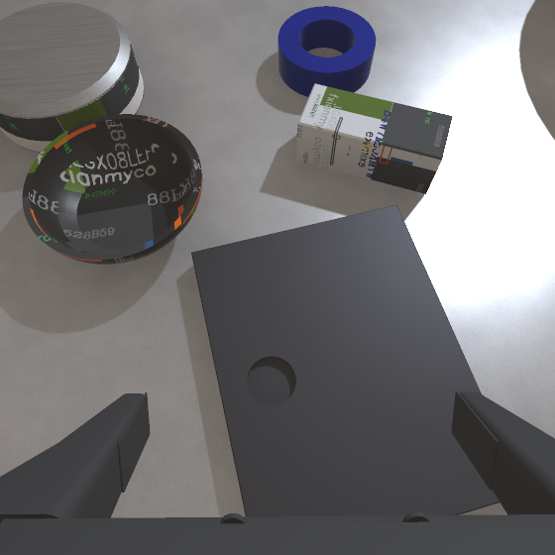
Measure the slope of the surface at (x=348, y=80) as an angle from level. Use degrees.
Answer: 90°.
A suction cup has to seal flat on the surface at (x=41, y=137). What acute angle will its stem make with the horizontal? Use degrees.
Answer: 0°.
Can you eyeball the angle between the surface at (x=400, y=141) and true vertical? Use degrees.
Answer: 90°.
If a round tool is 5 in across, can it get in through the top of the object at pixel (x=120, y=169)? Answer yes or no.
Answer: No.
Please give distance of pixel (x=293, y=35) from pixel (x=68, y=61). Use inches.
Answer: 5 in.
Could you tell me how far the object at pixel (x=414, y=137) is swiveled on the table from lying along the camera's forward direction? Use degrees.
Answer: 70°.
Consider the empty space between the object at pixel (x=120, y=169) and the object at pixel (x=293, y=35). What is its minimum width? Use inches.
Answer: 3 in.
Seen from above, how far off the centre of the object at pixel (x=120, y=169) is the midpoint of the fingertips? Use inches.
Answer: 5 in.
